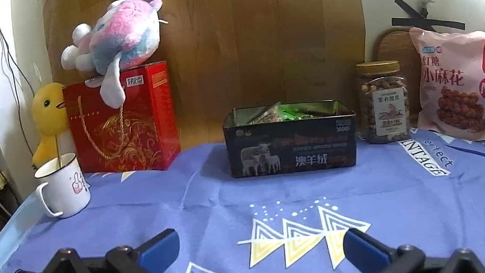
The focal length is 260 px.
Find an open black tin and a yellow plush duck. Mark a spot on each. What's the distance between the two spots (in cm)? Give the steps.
Open black tin: pixel (290, 143), depth: about 38.0 cm
Yellow plush duck: pixel (47, 118), depth: about 38.4 cm
Gap across the image: about 47.9 cm
Depth gap = 38.4 - 38.0 = 0.4 cm
Distance = sqrt(gap across the image^2 + depth gap^2) = sqrt(47.9^2 + 0.4^2) = 47.9 cm
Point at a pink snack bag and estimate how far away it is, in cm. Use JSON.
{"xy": [463, 83], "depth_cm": 37.6}
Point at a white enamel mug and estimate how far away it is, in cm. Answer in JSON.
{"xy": [63, 187], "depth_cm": 32.0}
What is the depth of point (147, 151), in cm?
44.2
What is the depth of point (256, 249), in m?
0.262
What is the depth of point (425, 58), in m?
0.433
